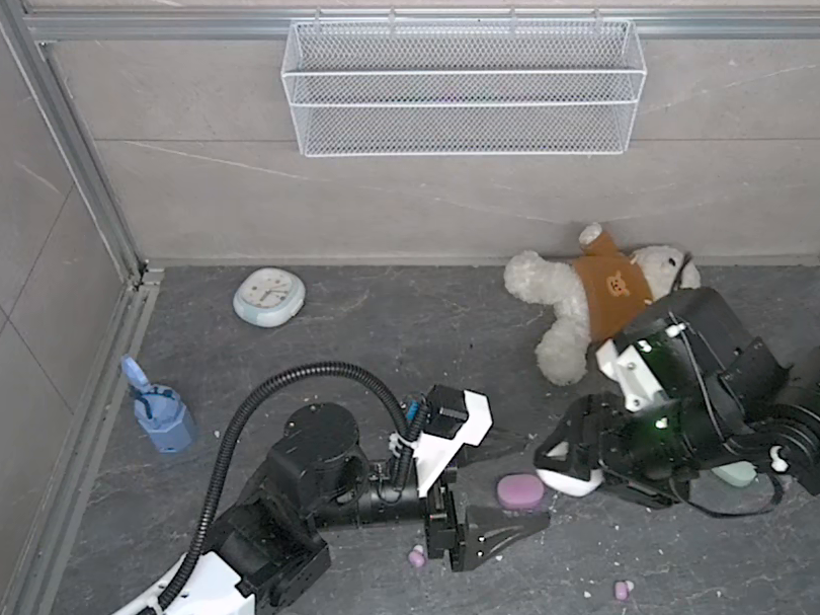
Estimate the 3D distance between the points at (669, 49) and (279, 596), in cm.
83.7
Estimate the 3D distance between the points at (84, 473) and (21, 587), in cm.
15.4
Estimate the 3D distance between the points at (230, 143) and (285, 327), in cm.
28.6
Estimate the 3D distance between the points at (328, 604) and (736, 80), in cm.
87.1
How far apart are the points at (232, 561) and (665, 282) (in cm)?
76.7
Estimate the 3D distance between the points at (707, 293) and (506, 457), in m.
0.261
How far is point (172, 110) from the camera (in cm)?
104.6
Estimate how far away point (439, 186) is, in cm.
114.9
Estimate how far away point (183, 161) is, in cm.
110.7
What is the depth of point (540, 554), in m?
0.919
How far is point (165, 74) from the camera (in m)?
1.006
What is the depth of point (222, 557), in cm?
54.7
